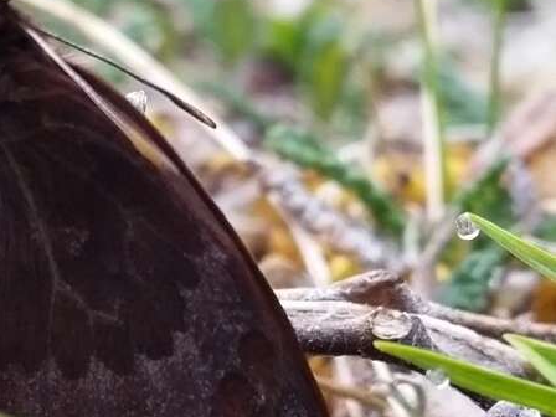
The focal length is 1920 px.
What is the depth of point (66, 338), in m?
0.101
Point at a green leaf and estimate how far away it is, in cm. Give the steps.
Position in the image: (336, 173)
Edge pixels: (272, 125), (405, 222)
Size in pixels = sqrt((405 - 272)**2 + (222 - 125)**2) = 165 px
Real size ~ 1.3 cm
Depth = focal length * real size / size in pixels = 1920 * 1.3 / 165 = 15.1 cm
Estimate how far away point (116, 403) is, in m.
0.101
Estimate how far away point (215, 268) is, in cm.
10.1
